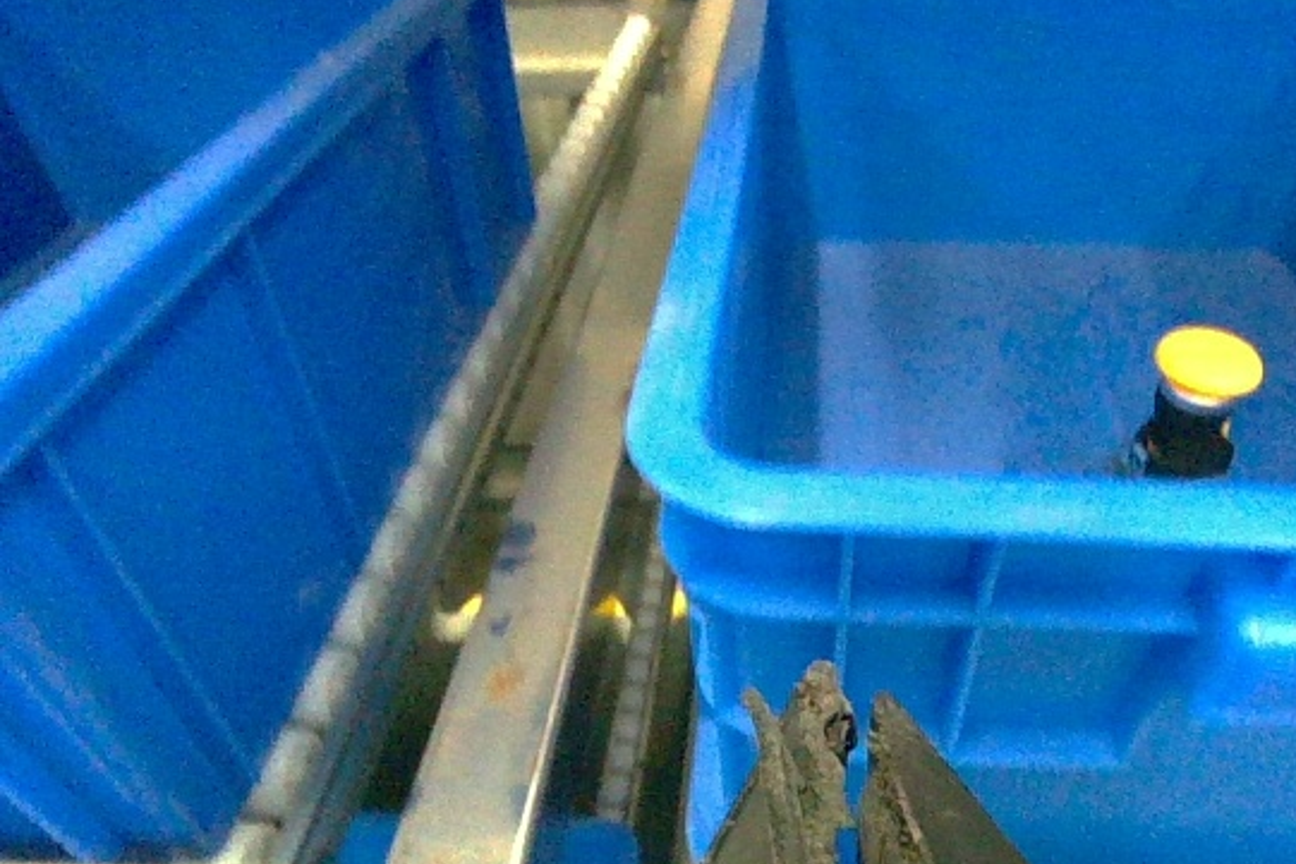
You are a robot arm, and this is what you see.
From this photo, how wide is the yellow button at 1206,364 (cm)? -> My estimate is 3.8 cm.
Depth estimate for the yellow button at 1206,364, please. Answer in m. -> It's about 0.368 m away.
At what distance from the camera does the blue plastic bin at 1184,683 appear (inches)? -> It's about 7.6 in away.
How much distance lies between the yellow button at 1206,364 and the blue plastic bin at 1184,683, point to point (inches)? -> It's about 8.5 in.
